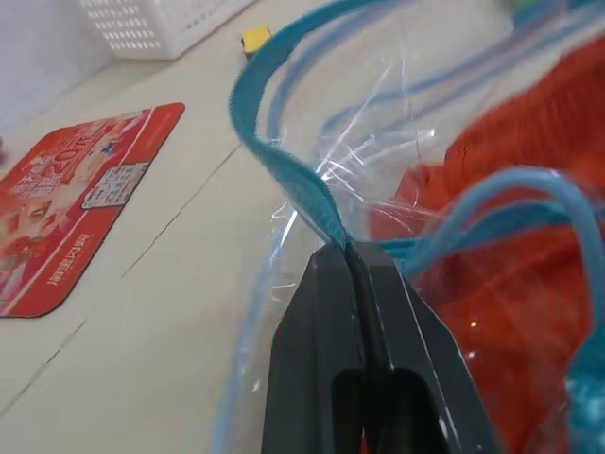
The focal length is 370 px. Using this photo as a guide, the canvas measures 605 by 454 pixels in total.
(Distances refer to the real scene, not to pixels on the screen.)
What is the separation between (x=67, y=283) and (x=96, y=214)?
72mm

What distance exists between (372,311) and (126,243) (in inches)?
9.97

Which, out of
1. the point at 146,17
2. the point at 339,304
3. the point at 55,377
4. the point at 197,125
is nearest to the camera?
the point at 339,304

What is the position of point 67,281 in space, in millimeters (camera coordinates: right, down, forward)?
(-168, 38, 266)

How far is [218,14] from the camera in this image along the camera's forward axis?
22.18 inches

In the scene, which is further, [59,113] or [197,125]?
[59,113]

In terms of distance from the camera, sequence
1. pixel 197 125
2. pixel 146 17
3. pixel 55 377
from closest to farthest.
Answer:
pixel 55 377
pixel 197 125
pixel 146 17

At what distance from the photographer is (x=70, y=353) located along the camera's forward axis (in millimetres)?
220

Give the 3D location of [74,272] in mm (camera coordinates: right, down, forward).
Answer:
(-166, 32, 271)

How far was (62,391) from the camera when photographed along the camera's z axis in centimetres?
20.2

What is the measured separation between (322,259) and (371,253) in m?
0.011

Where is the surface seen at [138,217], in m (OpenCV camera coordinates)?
(-0.129, -0.009, 0.294)

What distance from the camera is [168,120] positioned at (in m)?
0.398

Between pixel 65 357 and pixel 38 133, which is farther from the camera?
pixel 38 133

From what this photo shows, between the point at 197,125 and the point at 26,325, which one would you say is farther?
the point at 197,125

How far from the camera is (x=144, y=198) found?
1.019 ft

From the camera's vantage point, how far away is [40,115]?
54.7 centimetres

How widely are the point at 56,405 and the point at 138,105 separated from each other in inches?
14.31

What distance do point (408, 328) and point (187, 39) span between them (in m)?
0.585

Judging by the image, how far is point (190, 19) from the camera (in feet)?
1.735

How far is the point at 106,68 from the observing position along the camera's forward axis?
2.014 feet

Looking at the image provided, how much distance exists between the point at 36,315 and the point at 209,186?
148mm

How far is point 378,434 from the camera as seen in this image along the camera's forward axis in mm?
62
